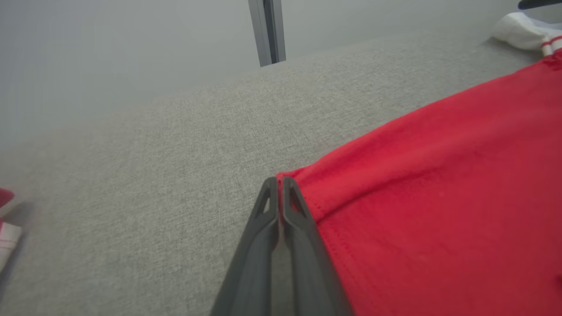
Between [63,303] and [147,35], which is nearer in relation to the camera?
[63,303]

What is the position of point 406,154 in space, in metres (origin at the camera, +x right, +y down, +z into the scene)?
(0.069, -0.002, 0.120)

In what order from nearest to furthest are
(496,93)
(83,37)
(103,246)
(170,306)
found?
1. (170,306)
2. (103,246)
3. (496,93)
4. (83,37)

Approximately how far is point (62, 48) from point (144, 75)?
0.464 ft

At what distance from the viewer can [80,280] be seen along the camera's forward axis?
101 mm

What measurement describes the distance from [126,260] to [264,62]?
53.1 centimetres

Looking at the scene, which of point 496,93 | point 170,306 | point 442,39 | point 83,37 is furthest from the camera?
point 83,37

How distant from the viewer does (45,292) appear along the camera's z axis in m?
0.099

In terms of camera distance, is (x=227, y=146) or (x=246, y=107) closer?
(x=227, y=146)

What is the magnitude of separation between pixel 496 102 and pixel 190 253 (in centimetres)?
20.5

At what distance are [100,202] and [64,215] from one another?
0.024m

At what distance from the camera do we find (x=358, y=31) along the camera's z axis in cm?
56.5

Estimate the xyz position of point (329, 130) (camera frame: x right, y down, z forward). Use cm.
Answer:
(3.3, -1.9, 15.2)

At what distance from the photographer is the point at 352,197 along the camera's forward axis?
0.347 feet

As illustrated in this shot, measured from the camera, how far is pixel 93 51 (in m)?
0.428

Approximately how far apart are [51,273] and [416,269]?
0.569ft

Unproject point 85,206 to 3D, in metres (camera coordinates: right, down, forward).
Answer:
(-0.123, 0.031, 0.136)

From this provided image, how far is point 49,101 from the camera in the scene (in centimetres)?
45.5

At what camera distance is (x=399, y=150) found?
0.124 metres

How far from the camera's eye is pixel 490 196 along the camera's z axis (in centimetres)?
9.7

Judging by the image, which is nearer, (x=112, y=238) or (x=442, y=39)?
(x=112, y=238)

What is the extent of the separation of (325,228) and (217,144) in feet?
0.325

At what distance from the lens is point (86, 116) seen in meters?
0.498
